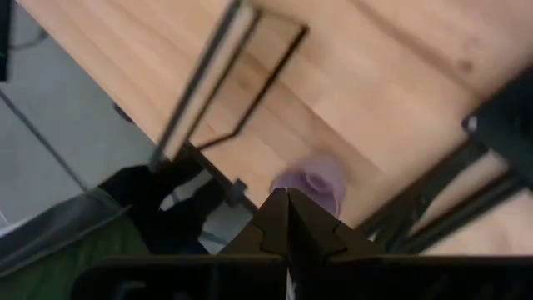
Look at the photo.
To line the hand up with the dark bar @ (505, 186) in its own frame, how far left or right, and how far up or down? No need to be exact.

Go 256 mm to the right and 85 mm down.

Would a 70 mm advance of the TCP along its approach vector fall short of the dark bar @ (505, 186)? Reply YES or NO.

YES

